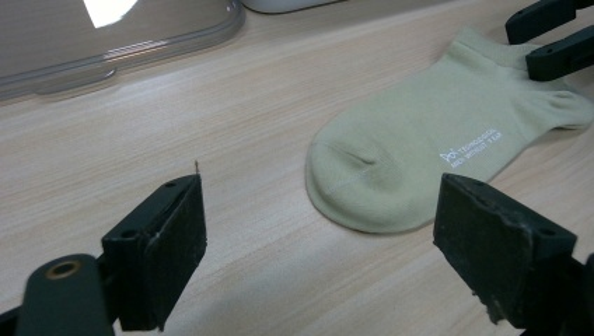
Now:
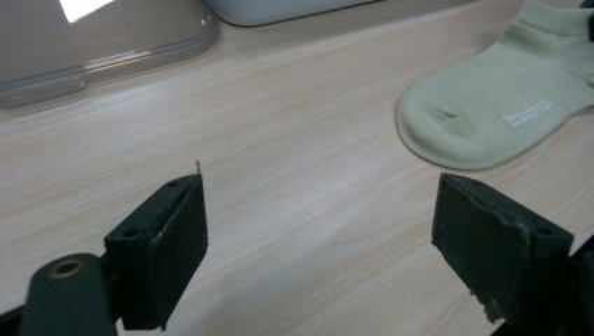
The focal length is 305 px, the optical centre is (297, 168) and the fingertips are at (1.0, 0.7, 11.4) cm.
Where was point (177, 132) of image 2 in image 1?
[204, 118]
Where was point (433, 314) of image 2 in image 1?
[446, 319]
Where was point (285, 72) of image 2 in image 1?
[310, 59]
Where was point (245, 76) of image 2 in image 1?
[270, 63]
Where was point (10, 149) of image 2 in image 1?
[45, 133]
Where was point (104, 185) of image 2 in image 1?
[134, 169]
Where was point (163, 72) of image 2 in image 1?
[189, 59]
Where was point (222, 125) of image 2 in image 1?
[248, 112]
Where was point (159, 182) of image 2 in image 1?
[185, 169]
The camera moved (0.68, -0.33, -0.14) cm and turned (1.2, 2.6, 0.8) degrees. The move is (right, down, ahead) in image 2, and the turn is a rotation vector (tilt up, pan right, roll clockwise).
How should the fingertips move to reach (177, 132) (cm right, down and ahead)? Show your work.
Same point in image 1: (204, 118)
Lens distortion: small
Without the rotation = (204, 118) rotated by (-1.2, -2.6, -0.8) degrees = (188, 125)
Disparity in x = 188 - 177 = 11 px
Pixels from centre = 188 - 297 = -109 px
Depth = (focal length * move right - pixels from centre * move ahead) / disparity = (305 * 0.68 - (-109) * (-0.14)) / 11 = (207.4 - 15.26) / 11 = 192.14 / 11 = 17.5 cm
Right of the camera = (x - centre x) * depth / focal length = (177 - 297) * 17.5 / 305 = -6.9 cm
Down from the camera = (y - centre y) * depth / focal length = (132 - 168) * 17.5 / 305 = -2.1 cm
From the fingertips = (right, down, depth) - fingertips = (-6.9, -2.1, 17.5) - (1.0, 0.7, 11.4) = (-7.9, -2.8, 6.1) cm
If I closed now, would that point be between the fingertips? no
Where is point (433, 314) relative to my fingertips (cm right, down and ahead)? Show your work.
Same point in image 1: (446, 319)
Lens distortion: small
Without the rotation = (446, 319) rotated by (-1.2, -2.6, -0.8) degrees = (433, 322)
Disparity in y = 322 - 314 = 8 px, too small to triangulate
Depth ~ 13.1 cm
Right of the camera = (x - centre x) * depth / focal length = (433 - 297) * 13.1 / 305 = 5.8 cm
Down from the camera = (y - centre y) * depth / focal length = (314 - 168) * 13.1 / 305 = 6.3 cm
From the fingertips = (right, down, depth) - fingertips = (5.8, 6.3, 13.1) - (1.0, 0.7, 11.4) = (4.8, 5.6, 1.7) cm
If I closed now, would that point be between the fingertips? no
